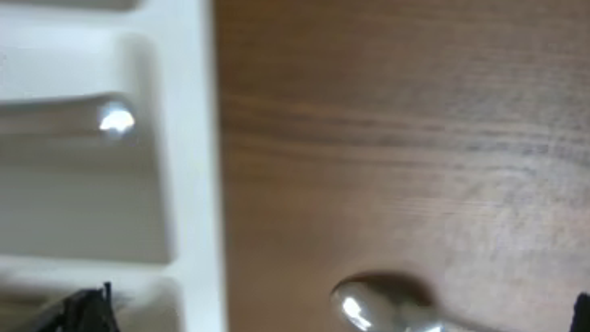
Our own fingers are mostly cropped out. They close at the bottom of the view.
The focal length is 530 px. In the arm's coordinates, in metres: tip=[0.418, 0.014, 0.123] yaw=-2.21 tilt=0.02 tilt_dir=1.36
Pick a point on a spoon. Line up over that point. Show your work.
Spoon: pixel (382, 302)
Going straight down, the gripper lands at: (343, 74)
Error right in the image ≈ 0.021 m
Error up in the image ≈ -0.130 m
Image right, in the arm's axes = (cos(yaw), sin(yaw)) = (cos(-2.21), sin(-2.21)) = (-0.597, -0.803)
Image up, in the arm's axes = (-sin(yaw), cos(yaw)) = (0.803, -0.597)
Move = error right × image right + error up × image up = 0.021 × (-0.597, -0.803) + (-0.130) × (0.803, -0.597) = (-0.117, 0.061) m
Target = tip + move = (0.418, 0.014) + (-0.117, 0.061) = (0.301, 0.075) m
Length of the move = √((-0.117)² + 0.061²) = 0.132 m
Lined up before moving (within 0.02 m)? 0.132 ≥ 0.02, so no
